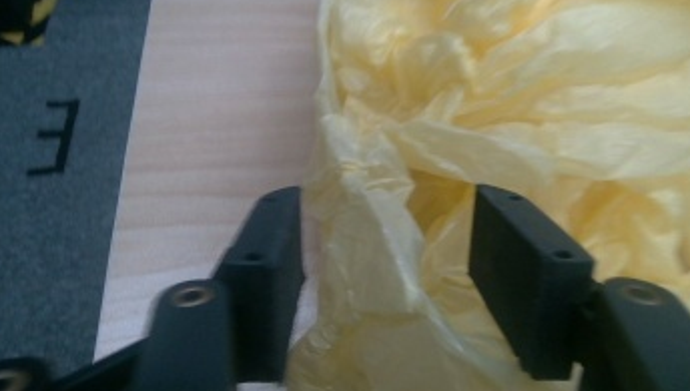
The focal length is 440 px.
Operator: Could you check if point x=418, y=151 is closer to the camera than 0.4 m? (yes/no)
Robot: Yes
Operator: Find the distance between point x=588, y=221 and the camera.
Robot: 16.7 cm
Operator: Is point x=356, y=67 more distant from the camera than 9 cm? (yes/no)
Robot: Yes
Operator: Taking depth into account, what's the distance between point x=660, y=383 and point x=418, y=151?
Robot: 11.2 cm
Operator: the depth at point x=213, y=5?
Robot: 23.2 cm
